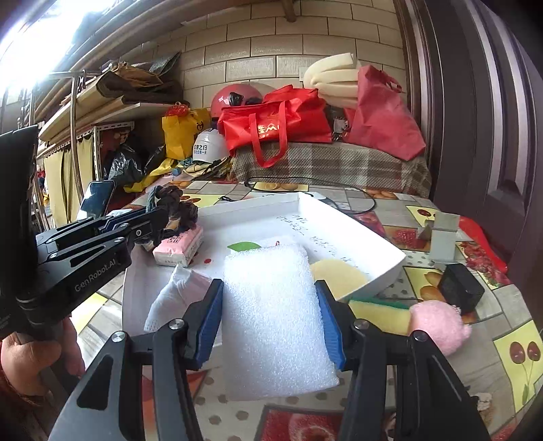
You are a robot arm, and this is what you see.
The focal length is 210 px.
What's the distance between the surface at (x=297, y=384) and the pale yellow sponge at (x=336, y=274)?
5.7 inches

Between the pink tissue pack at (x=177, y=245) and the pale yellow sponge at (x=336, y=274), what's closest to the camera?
the pale yellow sponge

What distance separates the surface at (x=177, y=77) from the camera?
35.9 inches

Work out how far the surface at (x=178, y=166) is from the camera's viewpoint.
35.6 inches

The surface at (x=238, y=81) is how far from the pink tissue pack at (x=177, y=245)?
40.2 inches

